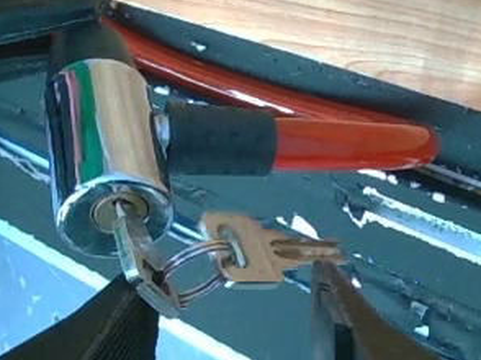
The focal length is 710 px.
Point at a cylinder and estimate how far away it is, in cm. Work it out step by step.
Location: (105, 149)
Endpoints: (52, 162), (161, 150)
Size in the image = sqrt((161 - 52)^2 + (162 - 150)^2) = 110 px
Actual size: about 2.3 cm
Depth = focal length * actual size / size in the image = 710 * 2.3 / 110 = 14.8 cm
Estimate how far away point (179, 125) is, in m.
0.16
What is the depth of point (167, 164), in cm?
15.8
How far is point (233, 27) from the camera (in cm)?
27.4
